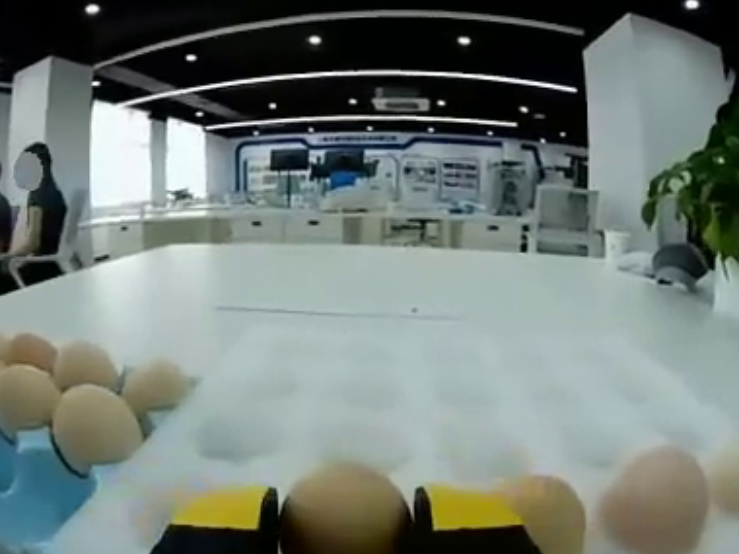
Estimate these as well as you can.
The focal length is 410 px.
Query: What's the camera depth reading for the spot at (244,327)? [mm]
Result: 412 mm
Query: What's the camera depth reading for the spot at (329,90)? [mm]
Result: 5551 mm
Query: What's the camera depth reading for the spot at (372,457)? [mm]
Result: 155 mm
